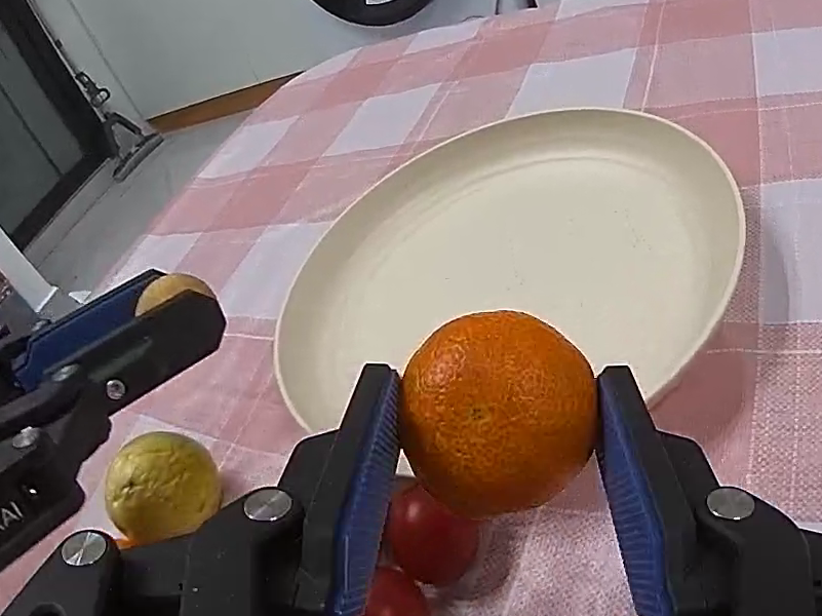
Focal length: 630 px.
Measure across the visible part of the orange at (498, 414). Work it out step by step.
True span: about 3.7 cm
Edge pixels: (490, 312), (506, 512)
Span in the image = sqrt((506 - 490)^2 + (512 - 312)^2) = 201 px
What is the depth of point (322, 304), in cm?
28.2
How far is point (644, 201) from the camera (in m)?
0.27
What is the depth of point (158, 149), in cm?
223.1
